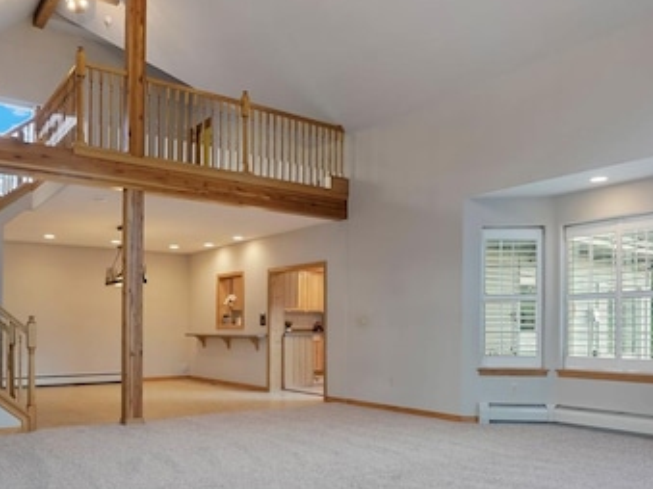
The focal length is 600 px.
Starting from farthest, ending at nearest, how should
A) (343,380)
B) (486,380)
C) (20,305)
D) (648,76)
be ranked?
(20,305)
(343,380)
(486,380)
(648,76)

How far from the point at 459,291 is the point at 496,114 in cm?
196

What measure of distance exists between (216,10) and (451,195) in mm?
3748

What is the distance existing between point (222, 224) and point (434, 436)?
4.53 meters

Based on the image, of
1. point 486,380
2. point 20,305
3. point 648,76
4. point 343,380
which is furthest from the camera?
point 20,305

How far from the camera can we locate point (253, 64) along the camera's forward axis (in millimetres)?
8210

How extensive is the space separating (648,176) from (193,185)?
15.5 feet

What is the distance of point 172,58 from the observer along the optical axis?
915cm

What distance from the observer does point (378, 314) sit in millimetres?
7891

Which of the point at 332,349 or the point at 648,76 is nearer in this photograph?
the point at 648,76

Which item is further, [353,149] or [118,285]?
[118,285]

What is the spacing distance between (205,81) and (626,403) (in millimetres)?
6841

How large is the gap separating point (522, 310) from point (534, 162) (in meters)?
1.70

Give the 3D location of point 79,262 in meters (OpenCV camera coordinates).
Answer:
(-4.61, 0.35, 10.99)

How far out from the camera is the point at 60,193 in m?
6.93

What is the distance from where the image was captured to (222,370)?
35.6 ft

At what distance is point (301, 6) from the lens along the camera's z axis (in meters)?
7.12

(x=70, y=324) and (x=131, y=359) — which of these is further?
(x=70, y=324)

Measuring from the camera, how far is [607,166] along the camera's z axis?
19.6ft

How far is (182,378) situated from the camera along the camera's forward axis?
11617mm

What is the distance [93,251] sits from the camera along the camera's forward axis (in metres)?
11.2

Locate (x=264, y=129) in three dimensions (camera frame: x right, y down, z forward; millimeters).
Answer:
(-857, -1529, 8360)

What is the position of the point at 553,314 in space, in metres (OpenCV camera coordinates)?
(2.55, 0.82, 6.97)
